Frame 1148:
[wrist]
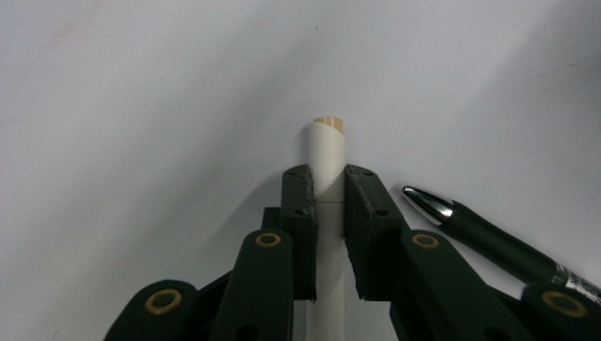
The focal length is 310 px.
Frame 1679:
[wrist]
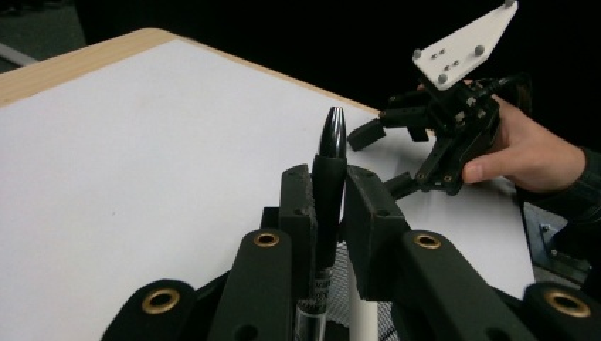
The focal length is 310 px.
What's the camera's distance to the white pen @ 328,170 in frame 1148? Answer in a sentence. I'd say 92 mm.
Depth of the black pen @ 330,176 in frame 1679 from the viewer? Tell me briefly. Approximately 100 mm.
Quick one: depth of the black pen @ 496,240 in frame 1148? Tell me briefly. 100 mm or so.
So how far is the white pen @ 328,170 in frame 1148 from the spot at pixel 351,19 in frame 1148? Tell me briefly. Straight line: 64 mm.
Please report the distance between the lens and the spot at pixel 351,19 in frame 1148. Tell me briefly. Depth: 116 mm.
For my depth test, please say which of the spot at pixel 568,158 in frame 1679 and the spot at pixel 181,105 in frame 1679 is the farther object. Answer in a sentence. That would be the spot at pixel 181,105 in frame 1679.
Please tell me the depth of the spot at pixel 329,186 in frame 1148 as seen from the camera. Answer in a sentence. That's 93 mm.
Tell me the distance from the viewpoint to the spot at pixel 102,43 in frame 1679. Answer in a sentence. Its depth is about 457 mm.
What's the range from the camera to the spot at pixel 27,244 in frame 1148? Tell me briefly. Estimated at 111 mm.
